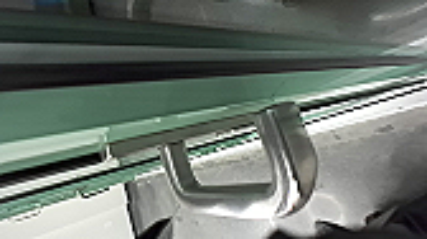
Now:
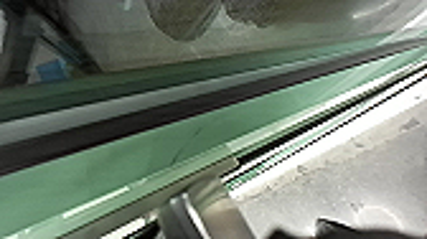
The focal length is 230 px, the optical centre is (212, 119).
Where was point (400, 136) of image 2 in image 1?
[373, 136]
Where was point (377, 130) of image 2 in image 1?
[356, 128]
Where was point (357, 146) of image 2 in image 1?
[335, 137]
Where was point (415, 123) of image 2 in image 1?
[390, 128]
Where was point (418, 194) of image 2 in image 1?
[370, 186]
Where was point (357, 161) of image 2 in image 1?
[330, 150]
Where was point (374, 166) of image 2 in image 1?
[344, 157]
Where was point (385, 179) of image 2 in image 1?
[349, 169]
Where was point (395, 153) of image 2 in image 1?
[364, 150]
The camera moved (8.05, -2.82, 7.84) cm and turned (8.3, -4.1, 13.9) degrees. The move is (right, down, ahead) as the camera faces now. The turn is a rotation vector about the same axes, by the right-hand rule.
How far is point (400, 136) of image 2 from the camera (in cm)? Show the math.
Same point in image 1: (373, 136)
Lens distortion: small
Without the rotation = (373, 136) rotated by (-8.3, 4.1, -13.9) degrees = (404, 127)
Parallax in y = 127 - 136 = -9 px, too small to triangulate
Depth ≈ 86.4 cm
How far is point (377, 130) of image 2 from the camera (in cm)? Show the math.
Same point in image 1: (356, 128)
Lens distortion: small
Without the rotation = (356, 128) rotated by (-8.3, 4.1, -13.9) degrees = (383, 124)
Parallax in x = 383 - 377 = 6 px, too small to triangulate
Depth ≈ 92.4 cm
